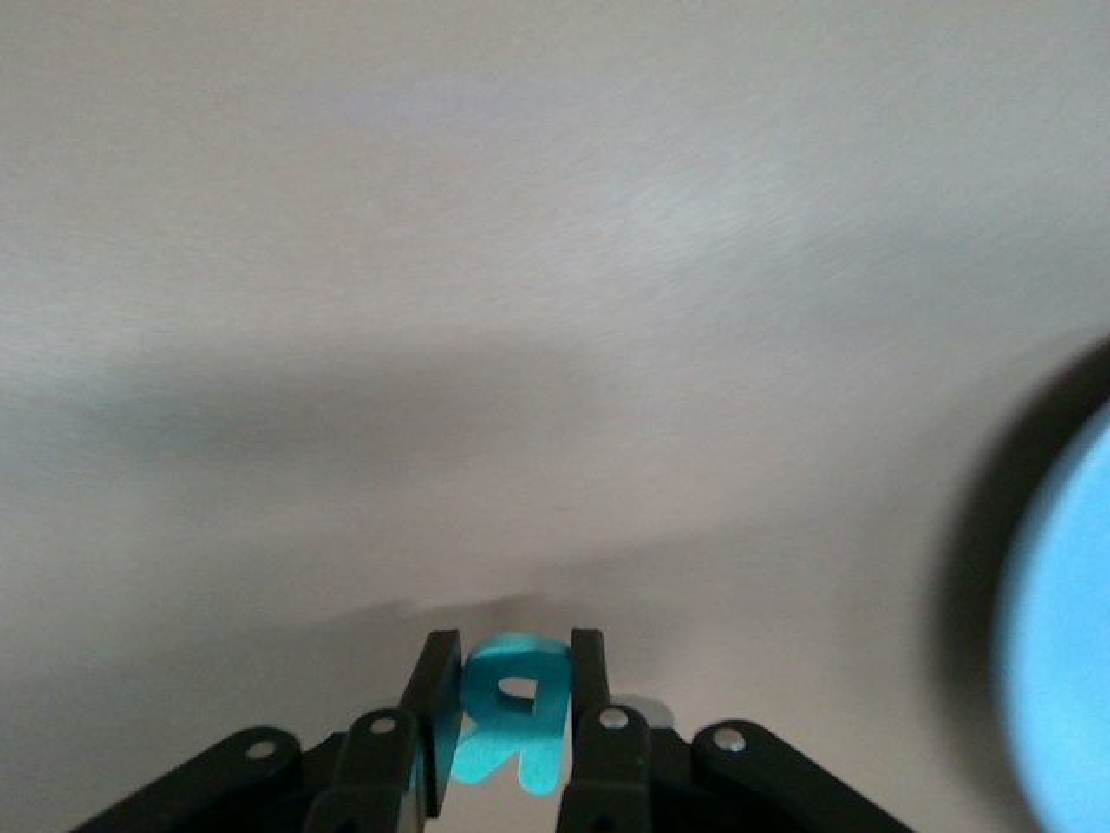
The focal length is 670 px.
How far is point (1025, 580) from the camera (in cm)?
17.9
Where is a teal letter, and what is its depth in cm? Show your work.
Position in the image: (510, 724)
Edge pixels: (506, 760), (522, 634)
Size in the image = sqrt((522 - 506)^2 + (760 - 634)^2) = 127 px
Real size ≈ 2.9 cm
Depth = focal length * real size / size in the image = 670 * 2.9 / 127 = 15.3 cm
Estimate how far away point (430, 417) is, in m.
0.18
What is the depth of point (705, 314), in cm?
18.6
